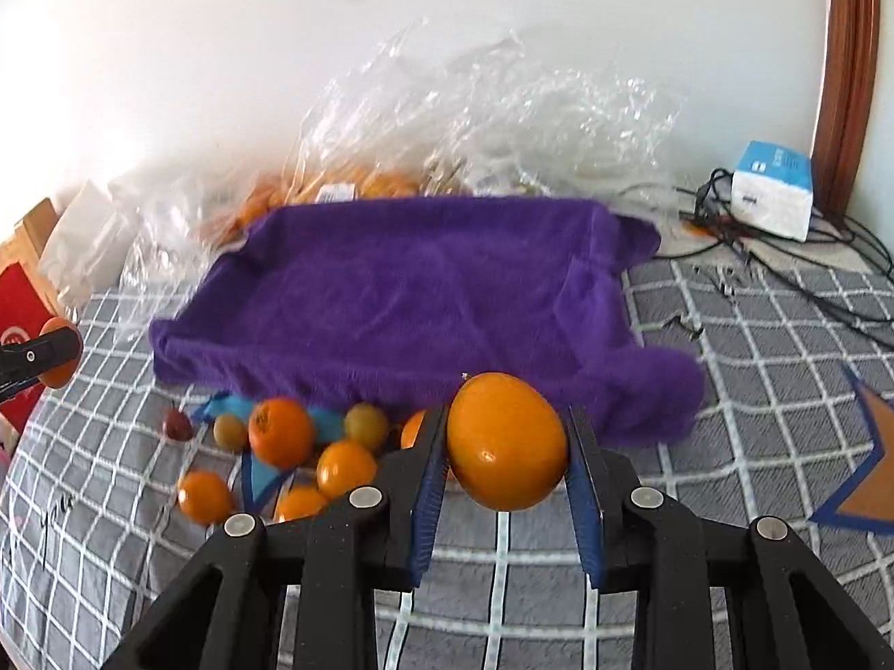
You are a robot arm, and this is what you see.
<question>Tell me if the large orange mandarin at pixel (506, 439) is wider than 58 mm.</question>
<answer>No.</answer>
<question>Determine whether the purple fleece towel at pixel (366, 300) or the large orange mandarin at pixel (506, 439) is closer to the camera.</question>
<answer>The nearer one is the large orange mandarin.</answer>
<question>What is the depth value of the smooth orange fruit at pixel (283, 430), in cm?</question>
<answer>That's 20.3 cm.</answer>
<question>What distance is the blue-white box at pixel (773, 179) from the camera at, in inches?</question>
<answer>About 13.3 in from the camera.</answer>
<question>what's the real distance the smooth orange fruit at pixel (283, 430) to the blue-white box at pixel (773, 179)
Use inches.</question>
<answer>It comes to 17.8 in.</answer>
